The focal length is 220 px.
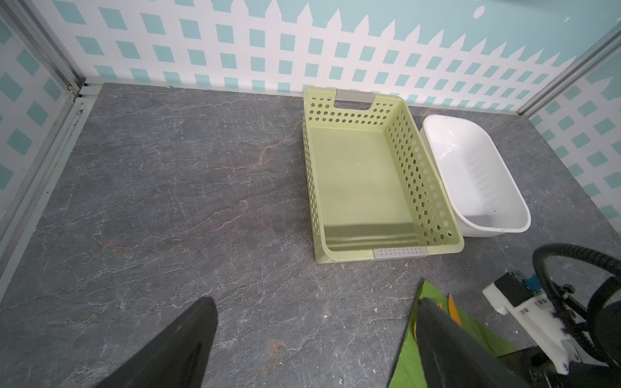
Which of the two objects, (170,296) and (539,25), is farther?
(539,25)

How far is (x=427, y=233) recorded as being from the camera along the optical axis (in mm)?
366

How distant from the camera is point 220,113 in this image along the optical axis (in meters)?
0.44

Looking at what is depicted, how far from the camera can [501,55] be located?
0.54 metres

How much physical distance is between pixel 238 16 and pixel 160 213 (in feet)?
1.14

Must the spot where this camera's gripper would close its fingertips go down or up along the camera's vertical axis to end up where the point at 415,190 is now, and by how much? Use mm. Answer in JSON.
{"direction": "up", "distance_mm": 46}

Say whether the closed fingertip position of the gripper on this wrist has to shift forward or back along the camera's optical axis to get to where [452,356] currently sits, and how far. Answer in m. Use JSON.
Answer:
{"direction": "back", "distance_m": 0.024}

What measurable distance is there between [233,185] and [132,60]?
32.9 cm

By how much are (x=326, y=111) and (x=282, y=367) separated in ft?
1.29

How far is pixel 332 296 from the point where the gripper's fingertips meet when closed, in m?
0.25

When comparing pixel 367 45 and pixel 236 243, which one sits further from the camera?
pixel 367 45

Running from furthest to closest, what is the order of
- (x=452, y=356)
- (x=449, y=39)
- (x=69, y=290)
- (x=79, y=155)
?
1. (x=449, y=39)
2. (x=79, y=155)
3. (x=69, y=290)
4. (x=452, y=356)

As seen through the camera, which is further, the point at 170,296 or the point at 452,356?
the point at 170,296

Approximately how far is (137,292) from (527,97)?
1.05 metres

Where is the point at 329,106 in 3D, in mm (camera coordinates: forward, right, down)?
(428, 29, -148)

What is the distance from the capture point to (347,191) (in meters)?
0.40

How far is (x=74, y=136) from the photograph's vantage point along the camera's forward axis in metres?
0.35

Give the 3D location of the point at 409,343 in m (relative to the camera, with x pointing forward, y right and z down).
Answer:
(0.305, 0.133, 0.205)

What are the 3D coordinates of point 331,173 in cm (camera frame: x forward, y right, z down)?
(41.5, 3.3, -2.4)

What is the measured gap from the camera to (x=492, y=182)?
451 millimetres

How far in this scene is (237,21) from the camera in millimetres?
404

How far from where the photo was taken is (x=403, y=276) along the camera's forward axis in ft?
1.16

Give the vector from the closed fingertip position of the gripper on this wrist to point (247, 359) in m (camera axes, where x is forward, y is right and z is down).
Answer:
(0.171, -0.082, 0.146)

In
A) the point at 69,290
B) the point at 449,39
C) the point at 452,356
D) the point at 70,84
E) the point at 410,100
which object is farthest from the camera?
the point at 410,100

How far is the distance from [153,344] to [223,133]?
0.40m

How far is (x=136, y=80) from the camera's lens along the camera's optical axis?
1.506 ft
